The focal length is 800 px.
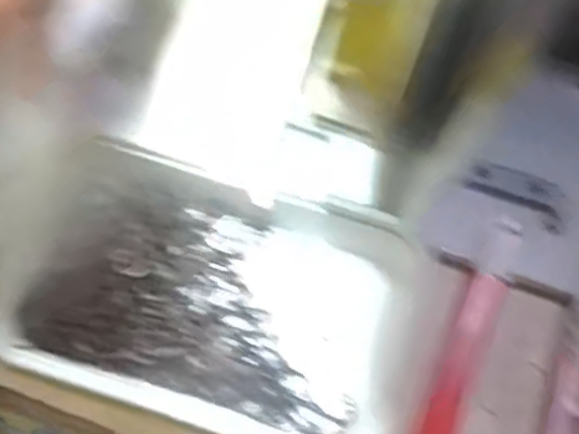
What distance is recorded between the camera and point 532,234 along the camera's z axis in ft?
1.149

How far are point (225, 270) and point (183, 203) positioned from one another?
36 millimetres

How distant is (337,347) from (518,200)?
0.100 m

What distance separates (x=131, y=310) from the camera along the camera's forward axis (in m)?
0.334

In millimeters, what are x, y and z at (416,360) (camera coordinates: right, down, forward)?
(54, 60, 341)

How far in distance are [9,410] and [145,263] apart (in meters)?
0.085

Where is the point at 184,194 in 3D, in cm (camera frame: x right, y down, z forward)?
(-4.7, -1.0, 35.8)

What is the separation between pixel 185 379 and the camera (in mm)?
333

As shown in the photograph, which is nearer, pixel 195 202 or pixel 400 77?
pixel 400 77

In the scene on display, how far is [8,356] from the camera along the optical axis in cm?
31.7

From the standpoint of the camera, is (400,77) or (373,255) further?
(373,255)

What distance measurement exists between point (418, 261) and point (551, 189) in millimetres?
67

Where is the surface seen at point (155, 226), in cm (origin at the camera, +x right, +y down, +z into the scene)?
(-5.9, 0.4, 35.0)

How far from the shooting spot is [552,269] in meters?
0.348

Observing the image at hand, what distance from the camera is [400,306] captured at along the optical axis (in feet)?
1.131

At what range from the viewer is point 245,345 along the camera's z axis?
0.342 meters

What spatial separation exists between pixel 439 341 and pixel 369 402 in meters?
0.039

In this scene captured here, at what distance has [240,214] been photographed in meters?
0.360

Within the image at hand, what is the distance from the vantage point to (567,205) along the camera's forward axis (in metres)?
0.356
